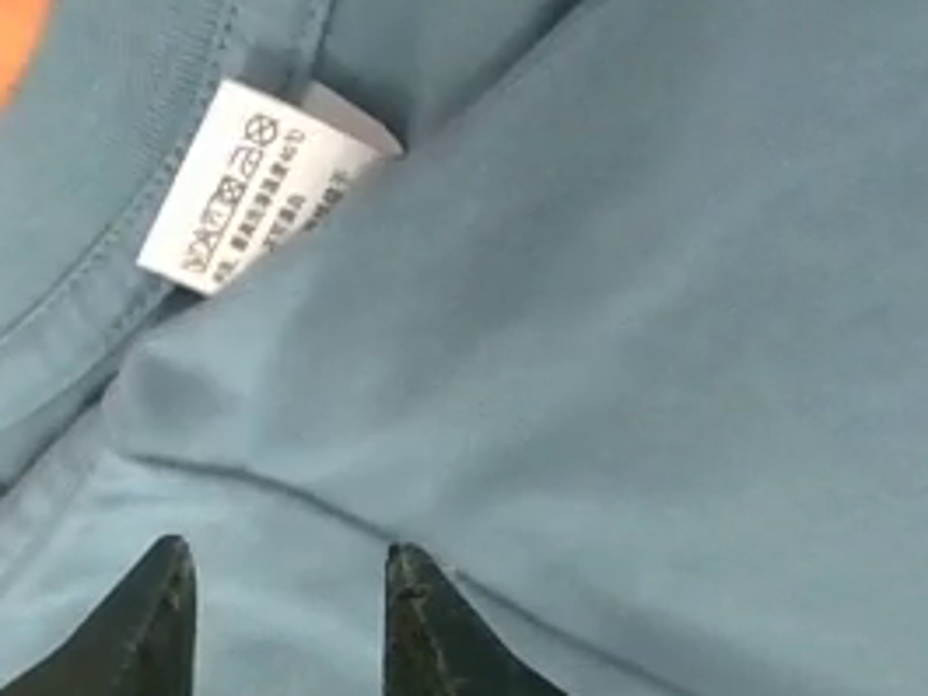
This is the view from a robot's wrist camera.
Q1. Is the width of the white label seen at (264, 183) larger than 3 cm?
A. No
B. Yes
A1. A.

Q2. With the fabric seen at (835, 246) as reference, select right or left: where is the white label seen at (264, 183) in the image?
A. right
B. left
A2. B.

